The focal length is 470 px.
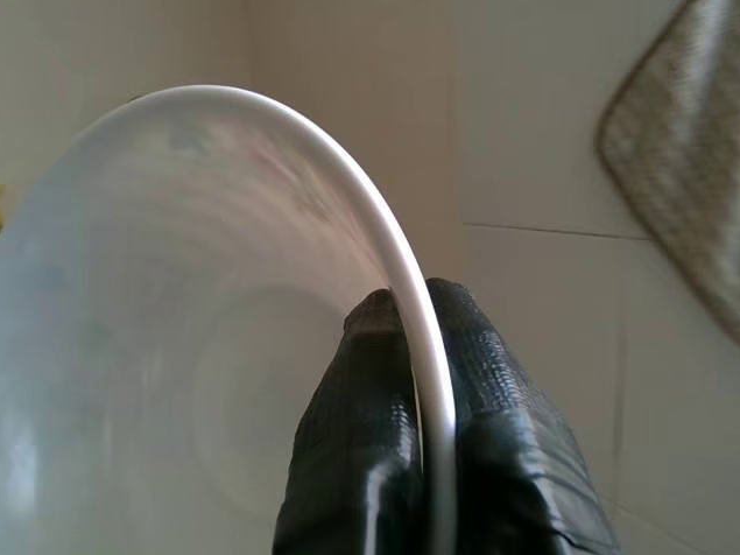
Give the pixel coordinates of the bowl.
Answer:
(206,337)

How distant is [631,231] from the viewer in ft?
1.23

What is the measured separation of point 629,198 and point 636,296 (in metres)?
0.08

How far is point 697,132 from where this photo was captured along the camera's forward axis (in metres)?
0.31

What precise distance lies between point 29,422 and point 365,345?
0.12 metres

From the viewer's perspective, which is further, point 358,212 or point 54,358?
point 54,358

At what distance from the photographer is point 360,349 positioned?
0.216 feet

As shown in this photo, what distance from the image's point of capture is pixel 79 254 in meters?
0.13

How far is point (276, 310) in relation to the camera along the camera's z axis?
0.13 meters

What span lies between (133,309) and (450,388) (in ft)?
0.36

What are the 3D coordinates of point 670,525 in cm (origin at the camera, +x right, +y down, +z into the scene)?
(25.4, 20.9, 40.3)

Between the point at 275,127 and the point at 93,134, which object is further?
the point at 93,134

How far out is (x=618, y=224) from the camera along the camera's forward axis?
14.99 inches

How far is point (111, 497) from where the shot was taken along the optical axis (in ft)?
0.45

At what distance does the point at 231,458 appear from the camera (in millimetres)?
139

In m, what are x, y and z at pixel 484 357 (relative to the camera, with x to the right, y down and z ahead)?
(0.015, 0.011, 0.064)

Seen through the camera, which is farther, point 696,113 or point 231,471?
point 696,113

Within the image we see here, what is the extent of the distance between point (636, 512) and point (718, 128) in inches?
13.00
